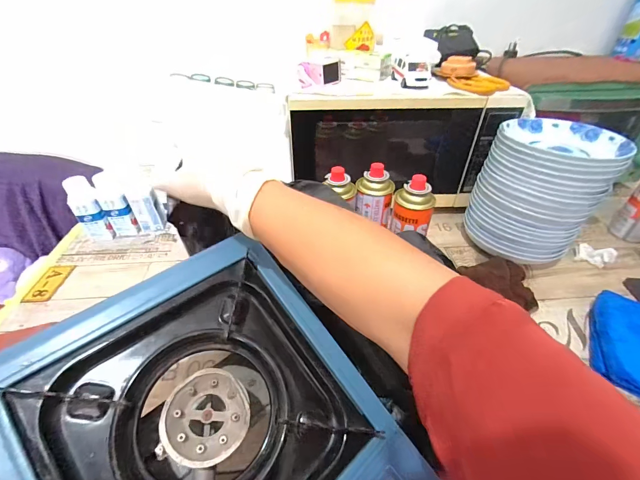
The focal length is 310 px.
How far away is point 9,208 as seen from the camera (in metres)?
0.843

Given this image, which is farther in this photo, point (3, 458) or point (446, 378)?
point (3, 458)

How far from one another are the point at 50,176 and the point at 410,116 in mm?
959

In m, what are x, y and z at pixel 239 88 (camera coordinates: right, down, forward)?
(-0.193, -0.363, 0.747)

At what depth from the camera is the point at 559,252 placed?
23.42 inches

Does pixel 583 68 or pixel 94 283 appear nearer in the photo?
pixel 94 283

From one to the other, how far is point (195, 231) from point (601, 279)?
2.382ft

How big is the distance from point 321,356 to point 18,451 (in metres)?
0.233

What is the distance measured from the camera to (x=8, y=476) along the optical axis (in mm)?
209

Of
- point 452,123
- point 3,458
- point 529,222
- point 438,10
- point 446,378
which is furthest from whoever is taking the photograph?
point 438,10

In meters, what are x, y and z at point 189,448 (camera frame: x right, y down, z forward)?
(-0.101, 0.162, 0.242)

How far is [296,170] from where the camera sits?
646 millimetres

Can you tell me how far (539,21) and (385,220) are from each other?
32.21 inches

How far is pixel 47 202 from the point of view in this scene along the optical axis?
2.846 feet

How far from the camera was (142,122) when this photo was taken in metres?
0.712

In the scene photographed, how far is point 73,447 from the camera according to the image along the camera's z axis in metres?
0.230

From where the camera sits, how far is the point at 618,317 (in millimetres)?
474

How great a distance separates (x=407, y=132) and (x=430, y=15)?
1.173ft

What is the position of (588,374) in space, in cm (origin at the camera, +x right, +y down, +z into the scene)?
(14.5, 7.3, 16.9)

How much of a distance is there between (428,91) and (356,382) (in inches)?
21.44

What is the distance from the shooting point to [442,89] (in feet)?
1.983

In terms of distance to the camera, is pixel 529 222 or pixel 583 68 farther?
pixel 583 68

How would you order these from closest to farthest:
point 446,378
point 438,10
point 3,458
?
point 446,378 < point 3,458 < point 438,10
